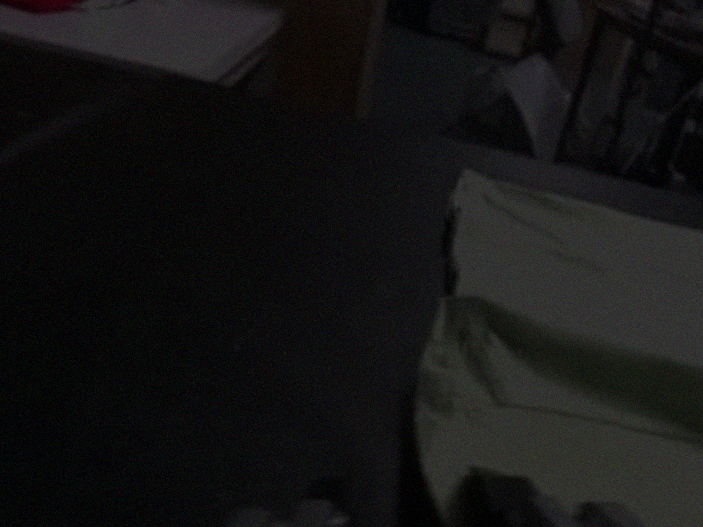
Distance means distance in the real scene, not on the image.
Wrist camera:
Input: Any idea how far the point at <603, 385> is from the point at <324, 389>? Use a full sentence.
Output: The point at <603, 385> and the point at <324, 389> are 11 cm apart.
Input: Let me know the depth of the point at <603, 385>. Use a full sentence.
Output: The photo places the point at <603, 385> at a depth of 28 cm.
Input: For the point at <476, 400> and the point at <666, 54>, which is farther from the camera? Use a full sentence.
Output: Of the point at <476, 400> and the point at <666, 54>, the one farther from the camera is the point at <666, 54>.
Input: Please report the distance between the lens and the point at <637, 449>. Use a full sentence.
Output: The distance between the lens and the point at <637, 449> is 26 cm.
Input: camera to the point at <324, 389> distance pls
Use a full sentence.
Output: The depth of the point at <324, 389> is 27 cm.
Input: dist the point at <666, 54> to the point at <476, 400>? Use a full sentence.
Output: The actual distance between the point at <666, 54> and the point at <476, 400> is close to 220 cm.
